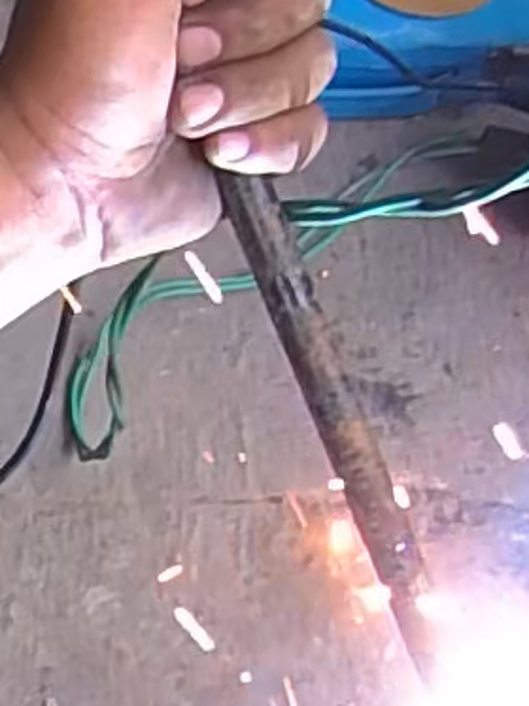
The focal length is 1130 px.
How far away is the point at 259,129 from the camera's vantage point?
1.052 ft

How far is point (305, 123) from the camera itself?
13.06 inches

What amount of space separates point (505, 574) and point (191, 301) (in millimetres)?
208

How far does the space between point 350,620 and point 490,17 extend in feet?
1.22

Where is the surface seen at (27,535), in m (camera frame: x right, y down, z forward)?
(-0.113, 0.086, 0.537)

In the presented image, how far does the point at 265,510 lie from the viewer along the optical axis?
0.56 m

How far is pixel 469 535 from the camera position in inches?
22.55

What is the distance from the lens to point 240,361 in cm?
60.3

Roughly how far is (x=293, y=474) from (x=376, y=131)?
23.5 cm

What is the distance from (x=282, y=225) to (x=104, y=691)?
0.853 feet

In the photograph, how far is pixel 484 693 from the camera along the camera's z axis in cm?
53.8

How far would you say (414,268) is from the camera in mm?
649

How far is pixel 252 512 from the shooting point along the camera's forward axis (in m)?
0.56

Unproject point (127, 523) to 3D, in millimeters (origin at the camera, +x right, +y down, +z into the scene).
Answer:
(-66, 81, 548)

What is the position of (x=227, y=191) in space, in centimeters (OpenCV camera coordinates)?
(-1.1, -4.8, 33.2)

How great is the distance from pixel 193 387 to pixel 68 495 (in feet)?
0.29

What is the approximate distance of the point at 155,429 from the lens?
57.6cm

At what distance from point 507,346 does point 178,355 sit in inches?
7.03
